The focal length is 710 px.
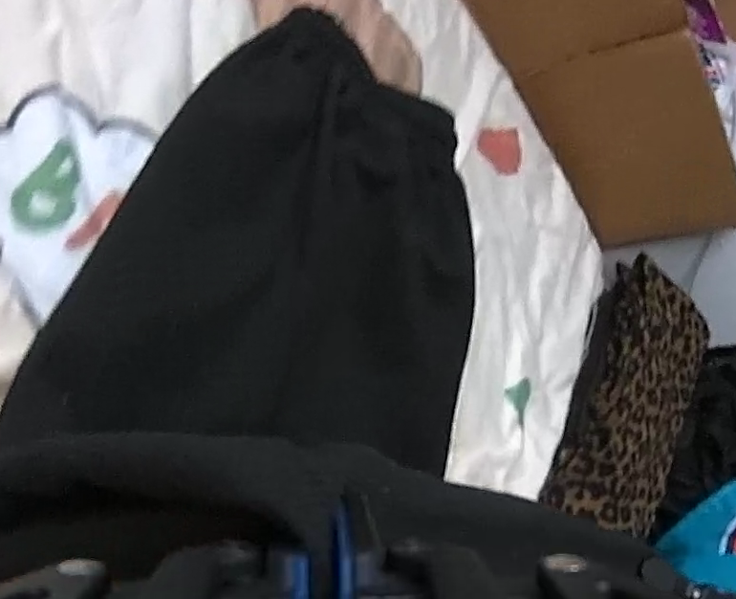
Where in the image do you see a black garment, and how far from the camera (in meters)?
[283,265], 0.373 meters

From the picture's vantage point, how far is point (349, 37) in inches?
16.97

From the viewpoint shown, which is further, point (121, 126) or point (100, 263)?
point (121, 126)

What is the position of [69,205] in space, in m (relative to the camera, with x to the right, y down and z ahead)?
(-0.136, -0.045, 0.303)

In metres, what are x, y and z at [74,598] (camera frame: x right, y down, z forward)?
(-0.037, 0.038, 0.079)

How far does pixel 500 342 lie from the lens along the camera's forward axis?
0.611 metres

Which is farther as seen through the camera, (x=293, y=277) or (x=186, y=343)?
(x=293, y=277)

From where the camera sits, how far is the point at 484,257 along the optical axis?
607mm

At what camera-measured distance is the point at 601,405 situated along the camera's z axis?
670 millimetres

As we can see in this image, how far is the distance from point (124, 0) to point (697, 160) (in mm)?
596

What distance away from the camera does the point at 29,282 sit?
0.919 ft

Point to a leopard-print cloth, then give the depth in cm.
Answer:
[636, 381], 67.9 cm

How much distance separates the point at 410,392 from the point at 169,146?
0.219 meters

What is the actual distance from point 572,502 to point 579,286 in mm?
234

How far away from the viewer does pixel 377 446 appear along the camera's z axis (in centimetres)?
42.4

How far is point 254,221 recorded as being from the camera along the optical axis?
36.2cm

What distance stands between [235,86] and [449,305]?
19.8 centimetres

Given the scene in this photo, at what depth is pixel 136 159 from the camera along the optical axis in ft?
1.114

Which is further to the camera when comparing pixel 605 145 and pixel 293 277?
pixel 605 145
